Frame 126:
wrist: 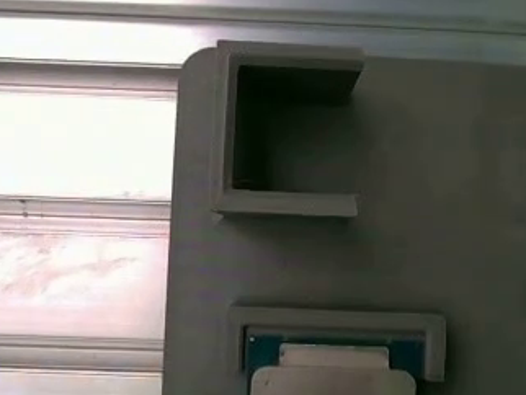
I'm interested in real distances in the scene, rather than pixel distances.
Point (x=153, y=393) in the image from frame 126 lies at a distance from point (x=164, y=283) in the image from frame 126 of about 3 centimetres.
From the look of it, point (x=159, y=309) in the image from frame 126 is 19 centimetres from the camera.
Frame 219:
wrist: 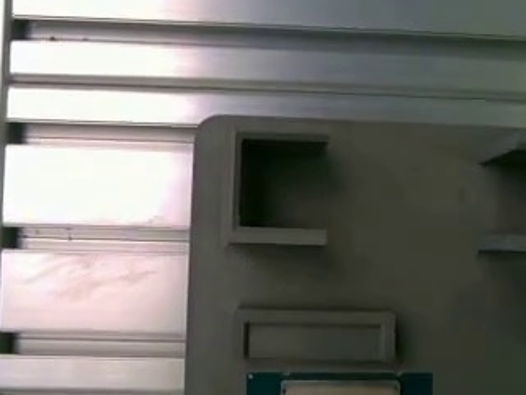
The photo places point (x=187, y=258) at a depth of 25 centimetres.
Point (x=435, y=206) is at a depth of 24 centimetres.
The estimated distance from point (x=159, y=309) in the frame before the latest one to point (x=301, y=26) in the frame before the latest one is 9 centimetres.
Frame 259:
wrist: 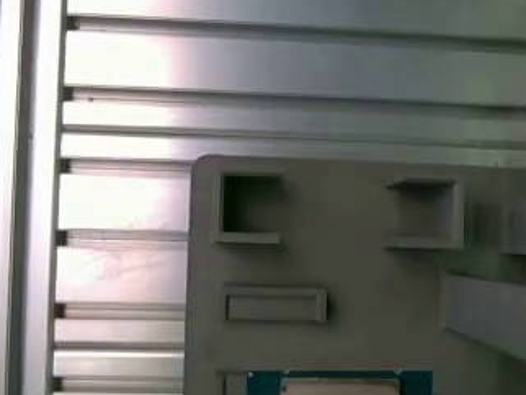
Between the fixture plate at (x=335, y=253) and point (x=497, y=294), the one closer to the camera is point (x=497, y=294).
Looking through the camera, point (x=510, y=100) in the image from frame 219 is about 25 centimetres away.
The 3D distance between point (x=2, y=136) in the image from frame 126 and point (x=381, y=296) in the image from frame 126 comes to 12 centimetres.
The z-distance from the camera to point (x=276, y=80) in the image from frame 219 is 25 centimetres.
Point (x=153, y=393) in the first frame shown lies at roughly 19 centimetres from the camera.
